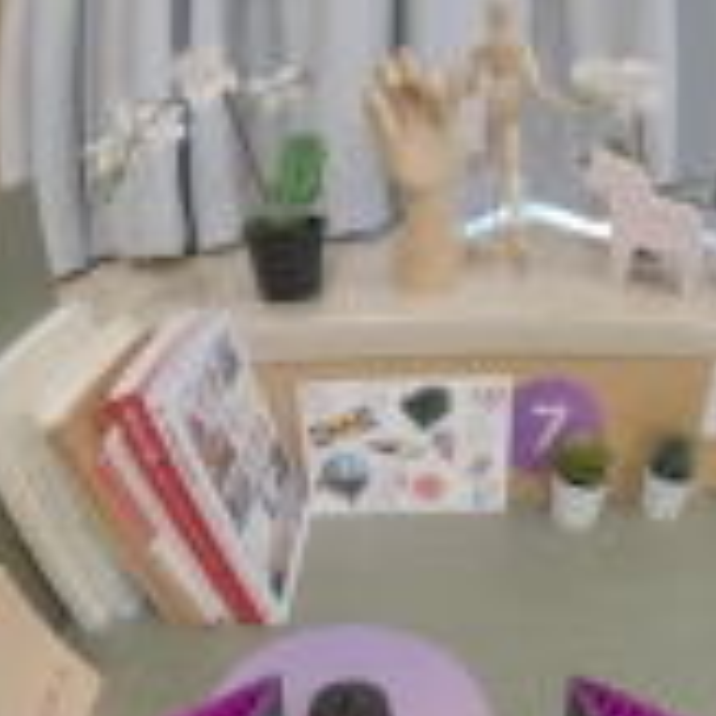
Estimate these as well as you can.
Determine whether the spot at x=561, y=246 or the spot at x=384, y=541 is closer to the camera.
spot at x=384, y=541
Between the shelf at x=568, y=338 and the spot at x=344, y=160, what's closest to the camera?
shelf at x=568, y=338
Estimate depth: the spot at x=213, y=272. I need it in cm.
74.8
